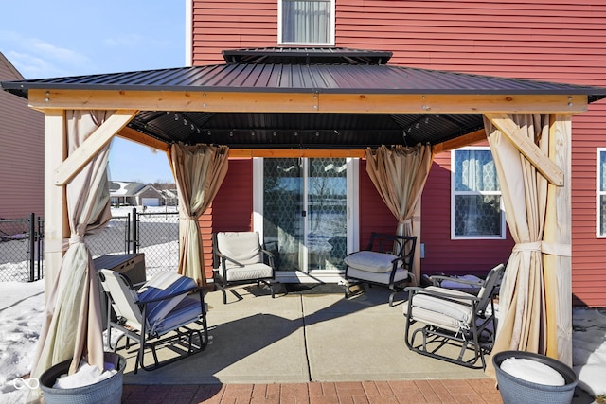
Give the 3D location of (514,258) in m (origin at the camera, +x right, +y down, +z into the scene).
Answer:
(1.70, 0.46, 2.70)

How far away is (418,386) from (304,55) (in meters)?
3.88

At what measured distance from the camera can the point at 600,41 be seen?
5.59 meters

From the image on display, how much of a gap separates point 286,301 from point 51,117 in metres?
3.27

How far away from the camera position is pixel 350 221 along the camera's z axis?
18.6 ft

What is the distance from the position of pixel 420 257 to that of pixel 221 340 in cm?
359

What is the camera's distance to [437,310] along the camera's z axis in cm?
300

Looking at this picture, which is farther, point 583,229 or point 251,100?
point 583,229

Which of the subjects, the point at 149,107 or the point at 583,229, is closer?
the point at 149,107

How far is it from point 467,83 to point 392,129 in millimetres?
2128

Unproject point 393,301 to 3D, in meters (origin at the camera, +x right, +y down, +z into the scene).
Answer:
(1.22, 1.34, 4.52)

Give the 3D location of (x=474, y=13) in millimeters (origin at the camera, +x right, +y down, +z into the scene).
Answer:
(2843, -3117, 5539)

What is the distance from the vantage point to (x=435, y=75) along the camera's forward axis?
11.1 feet

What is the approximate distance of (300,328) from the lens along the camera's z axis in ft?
11.7

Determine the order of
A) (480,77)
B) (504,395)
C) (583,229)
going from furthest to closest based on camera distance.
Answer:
(583,229) → (480,77) → (504,395)

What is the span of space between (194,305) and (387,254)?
10.0 feet

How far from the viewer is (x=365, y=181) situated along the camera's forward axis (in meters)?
5.68

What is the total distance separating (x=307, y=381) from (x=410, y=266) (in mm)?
2941

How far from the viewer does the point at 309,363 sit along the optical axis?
2.85 metres

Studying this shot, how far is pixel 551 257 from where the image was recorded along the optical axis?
2629 mm

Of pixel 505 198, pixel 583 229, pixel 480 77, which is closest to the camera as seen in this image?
pixel 505 198

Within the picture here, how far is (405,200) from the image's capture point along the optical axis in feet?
16.9
